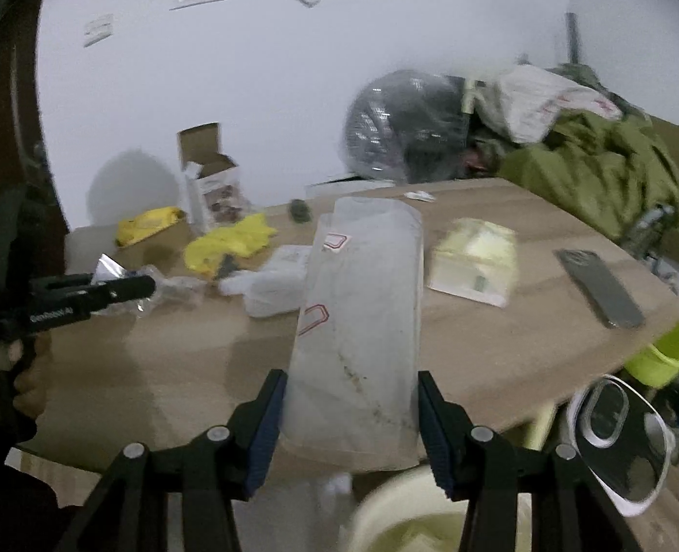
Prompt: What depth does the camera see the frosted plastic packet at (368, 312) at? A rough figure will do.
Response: 13 centimeters

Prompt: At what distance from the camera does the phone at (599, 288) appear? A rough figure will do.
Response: 27 centimeters

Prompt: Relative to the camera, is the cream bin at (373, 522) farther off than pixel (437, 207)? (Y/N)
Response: N

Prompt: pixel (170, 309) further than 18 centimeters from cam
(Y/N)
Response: Y

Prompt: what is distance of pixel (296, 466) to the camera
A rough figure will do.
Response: 18 centimeters

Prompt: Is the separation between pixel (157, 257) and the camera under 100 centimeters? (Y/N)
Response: Y

